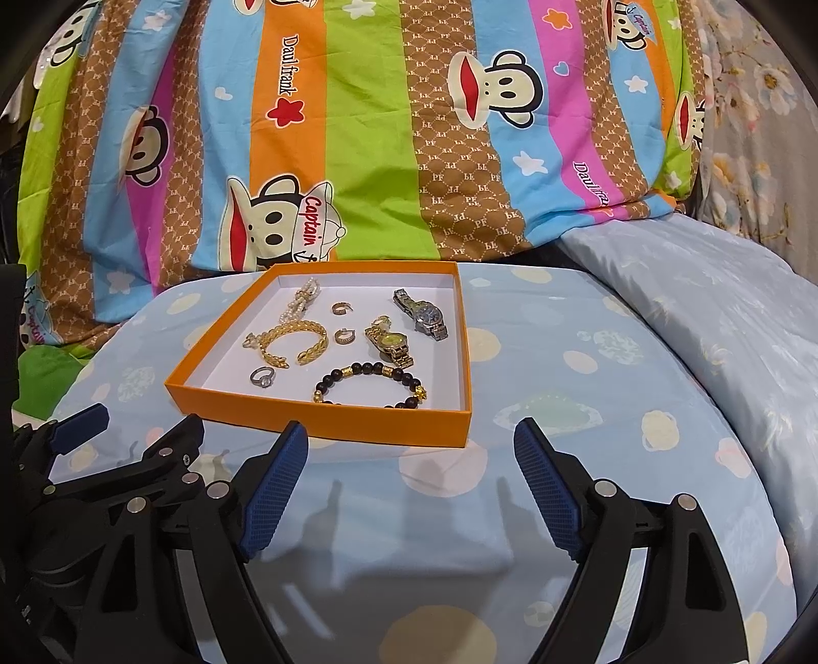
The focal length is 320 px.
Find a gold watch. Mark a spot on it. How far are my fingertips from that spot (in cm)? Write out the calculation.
Where the fingertips would meet: at (413, 431), depth ≈ 12.9 cm
Gold watch: at (391, 344), depth ≈ 23.7 cm
Ahead = object depth − fingertip depth = 23.7 − 12.9 = 10.8 cm
Right of the fingertips ≈ -1.6 cm
Down from the fingertips ≈ -3.6 cm
Straight-line distance = √(ahead² + right² + down²) = √(10.8² + (-1.6)² + (-3.6)²) = 11.5 cm
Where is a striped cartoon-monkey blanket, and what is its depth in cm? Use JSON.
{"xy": [383, 128], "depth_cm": 44.2}
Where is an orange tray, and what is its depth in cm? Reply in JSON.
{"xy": [327, 424], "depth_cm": 17.2}
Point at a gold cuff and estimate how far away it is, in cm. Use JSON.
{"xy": [294, 341], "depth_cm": 26.6}
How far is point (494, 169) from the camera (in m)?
0.464
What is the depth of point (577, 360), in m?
0.235
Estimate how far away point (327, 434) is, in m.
0.178
